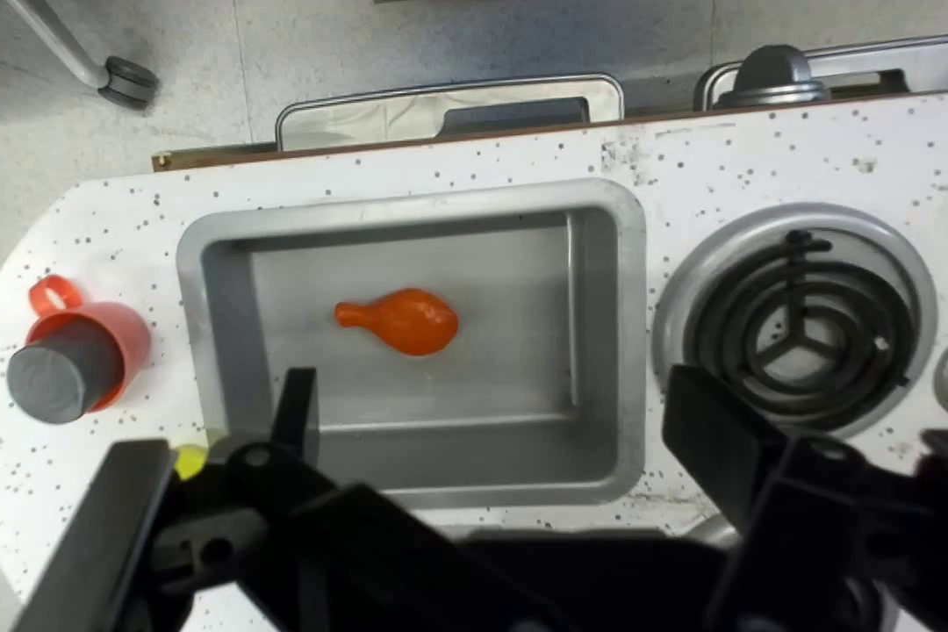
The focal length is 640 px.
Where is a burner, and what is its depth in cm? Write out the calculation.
Position in the image: (790, 290)
Endpoints: (723, 275), (888, 393)
Size in the image = √((888 − 723)² + (393 − 275)²) = 203 px
Physical size ≈ 9.8 cm
Depth = focal length × physical size / size in the image = 640 × 9.8 / 203 = 30.9 cm
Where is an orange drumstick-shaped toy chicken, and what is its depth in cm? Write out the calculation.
Position in the image: (411, 319)
Endpoints: (385, 342), (410, 288)
Size in the image = √((410 − 385)² + (342 − 288)²) = 60 px
Physical size ≈ 3.7 cm
Depth = focal length × physical size / size in the image = 640 × 3.7 / 60 = 39.5 cm
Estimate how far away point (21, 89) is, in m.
0.906
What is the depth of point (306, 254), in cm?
42.4
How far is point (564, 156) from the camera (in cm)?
32.1
